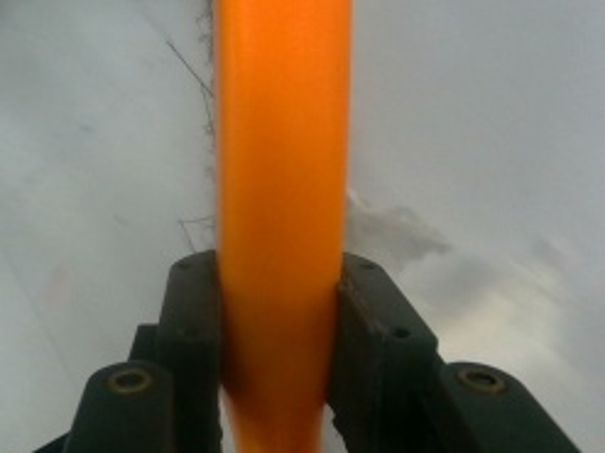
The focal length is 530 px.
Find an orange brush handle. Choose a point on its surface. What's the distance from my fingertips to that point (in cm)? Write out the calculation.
Where the fingertips would meet: at (266, 297), depth ≈ 11.2 cm
Orange brush handle: at (280, 11), depth ≈ 8.1 cm
Forward = object depth − fingertip depth = 8.1 − 11.2 = -3.1 cm
Right of the fingertips ≈ 0.0 cm
Down from the fingertips ≈ -4.6 cm
Total distance = √(forward² + right² + down²) = √((-3.1)² + 0.0² + (-4.6)²) = 5.5 cm
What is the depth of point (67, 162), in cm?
19.1
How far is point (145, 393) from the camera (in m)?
0.068
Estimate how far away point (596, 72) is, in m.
0.143
